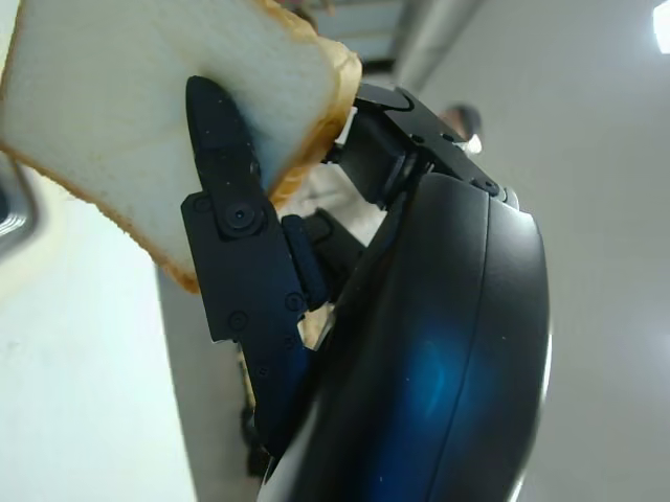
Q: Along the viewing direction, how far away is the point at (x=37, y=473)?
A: 28.2 cm
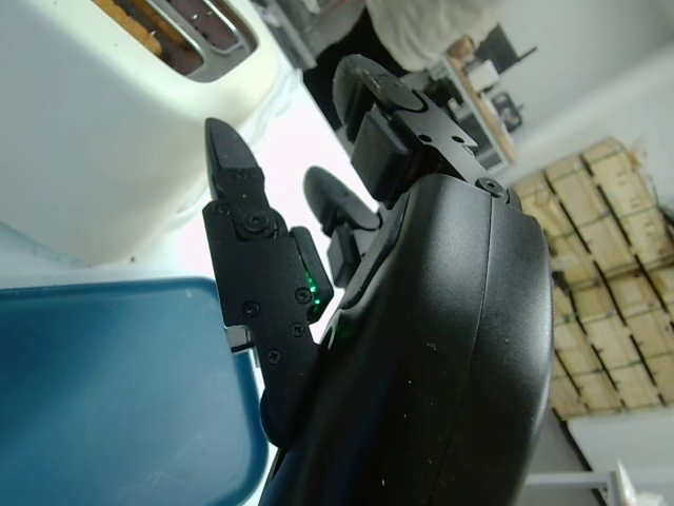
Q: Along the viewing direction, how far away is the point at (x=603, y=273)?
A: 282.4 cm
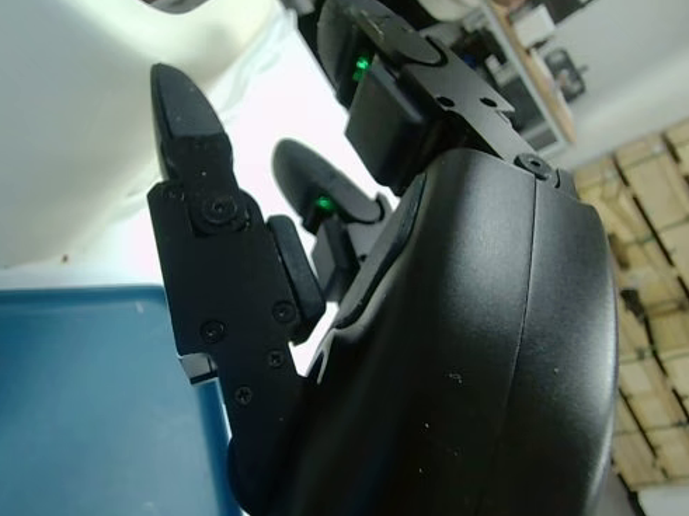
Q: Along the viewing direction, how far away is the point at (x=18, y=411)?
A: 18.0 cm
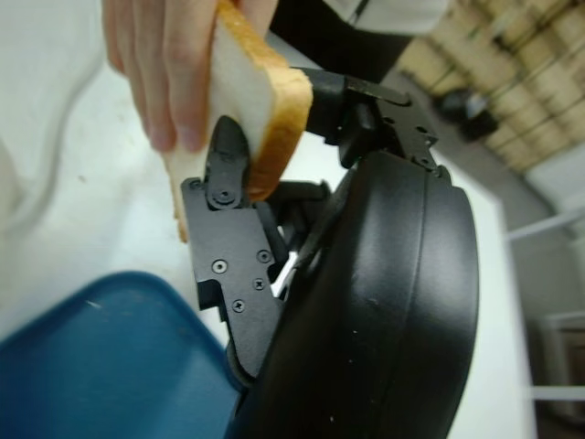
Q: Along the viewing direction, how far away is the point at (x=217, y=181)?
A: 8.0 cm
